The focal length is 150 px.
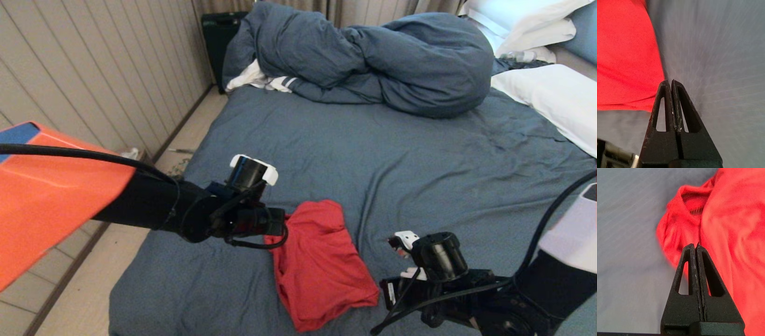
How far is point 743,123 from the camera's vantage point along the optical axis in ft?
0.667

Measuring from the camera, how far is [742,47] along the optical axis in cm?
18.2

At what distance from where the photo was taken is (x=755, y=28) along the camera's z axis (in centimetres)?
17.7

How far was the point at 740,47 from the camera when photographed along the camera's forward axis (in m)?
0.182

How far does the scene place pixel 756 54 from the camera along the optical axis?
0.600 feet
